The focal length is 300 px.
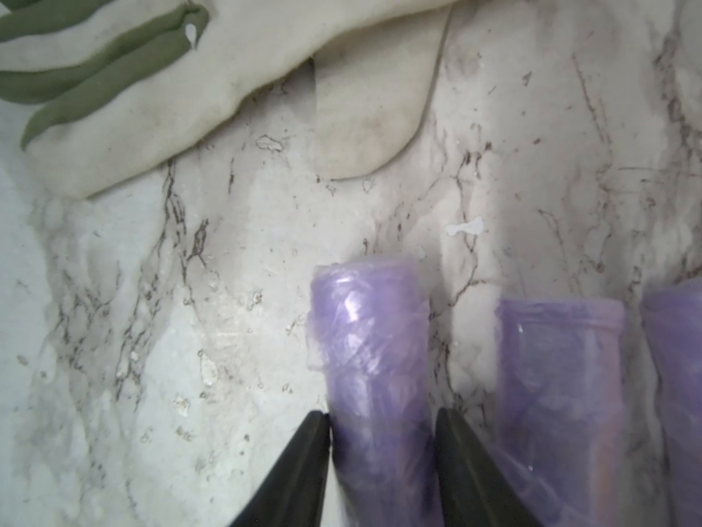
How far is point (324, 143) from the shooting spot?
4.61 inches

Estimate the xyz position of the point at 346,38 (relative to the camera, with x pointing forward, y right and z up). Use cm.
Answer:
(12.0, -0.1, 8.5)

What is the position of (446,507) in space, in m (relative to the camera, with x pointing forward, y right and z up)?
(0.078, 0.026, -0.062)

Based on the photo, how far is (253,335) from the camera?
0.121 m

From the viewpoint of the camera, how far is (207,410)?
120mm

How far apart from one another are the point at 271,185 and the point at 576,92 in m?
0.135

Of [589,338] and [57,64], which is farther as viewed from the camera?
[57,64]

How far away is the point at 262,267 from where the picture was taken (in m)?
0.123

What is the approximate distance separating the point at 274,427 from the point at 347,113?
0.384 ft

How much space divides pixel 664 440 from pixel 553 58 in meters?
0.154

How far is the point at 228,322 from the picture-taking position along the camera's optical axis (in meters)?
0.122

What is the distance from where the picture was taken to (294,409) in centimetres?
11.7

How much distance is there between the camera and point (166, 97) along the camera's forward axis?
12.0 centimetres

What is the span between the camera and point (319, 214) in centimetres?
12.3

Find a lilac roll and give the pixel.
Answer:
(367, 329)

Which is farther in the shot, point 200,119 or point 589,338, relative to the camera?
point 200,119

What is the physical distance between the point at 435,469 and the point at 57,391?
143 millimetres
